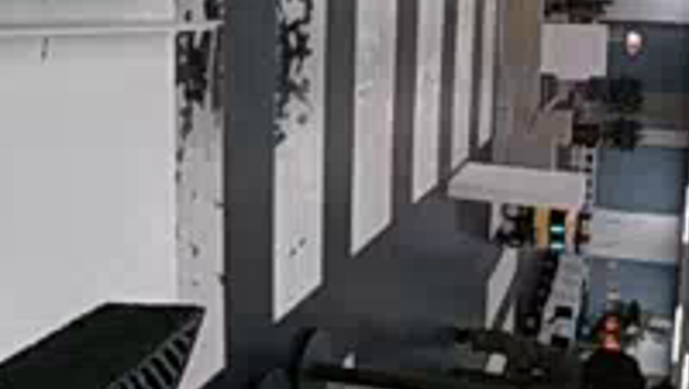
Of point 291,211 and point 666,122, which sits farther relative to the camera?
point 666,122

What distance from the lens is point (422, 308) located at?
4.67m

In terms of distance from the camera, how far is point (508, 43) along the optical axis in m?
6.68

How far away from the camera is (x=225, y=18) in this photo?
215.2 cm

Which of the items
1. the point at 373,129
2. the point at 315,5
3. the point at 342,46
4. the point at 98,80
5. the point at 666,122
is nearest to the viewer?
the point at 98,80

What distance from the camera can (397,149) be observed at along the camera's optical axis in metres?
3.86

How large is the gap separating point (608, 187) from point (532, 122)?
250.47 inches

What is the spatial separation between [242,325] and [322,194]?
68.5 centimetres

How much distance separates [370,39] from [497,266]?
4718 mm

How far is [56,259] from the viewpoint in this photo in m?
0.54

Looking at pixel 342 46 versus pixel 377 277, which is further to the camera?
pixel 377 277

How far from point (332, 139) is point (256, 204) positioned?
63.6cm

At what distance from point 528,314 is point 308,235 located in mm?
7707

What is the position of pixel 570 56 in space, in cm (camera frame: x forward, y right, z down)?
(841.1, 264.6, -161.5)

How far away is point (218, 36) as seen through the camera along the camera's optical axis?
2127 mm

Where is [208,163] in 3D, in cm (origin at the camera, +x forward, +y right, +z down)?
(216.1, -36.6, -9.2)

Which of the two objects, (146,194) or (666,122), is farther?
(666,122)

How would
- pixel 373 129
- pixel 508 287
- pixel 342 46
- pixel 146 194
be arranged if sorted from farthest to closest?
pixel 508 287 → pixel 373 129 → pixel 342 46 → pixel 146 194

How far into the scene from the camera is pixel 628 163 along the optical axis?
42.740 feet

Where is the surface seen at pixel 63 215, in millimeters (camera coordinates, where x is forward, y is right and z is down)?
(539, -184, 12)

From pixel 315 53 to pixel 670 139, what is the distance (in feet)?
37.84

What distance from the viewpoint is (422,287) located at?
4624 mm

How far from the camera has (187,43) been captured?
1990mm
